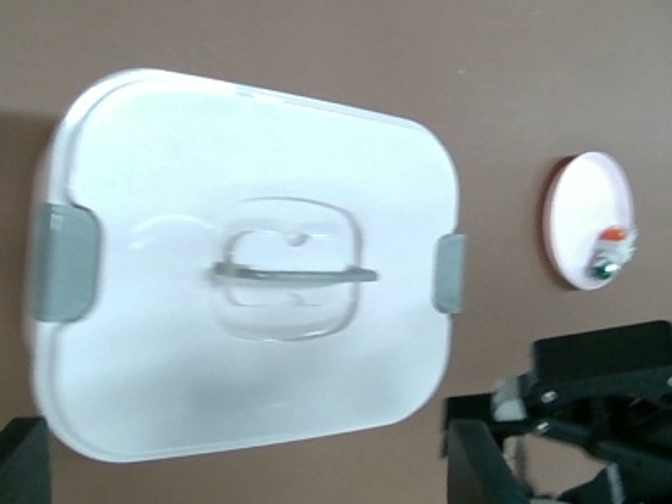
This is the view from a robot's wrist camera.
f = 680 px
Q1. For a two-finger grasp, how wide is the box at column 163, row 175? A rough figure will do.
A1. 0.24m

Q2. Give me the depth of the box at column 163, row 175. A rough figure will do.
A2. 0.41m

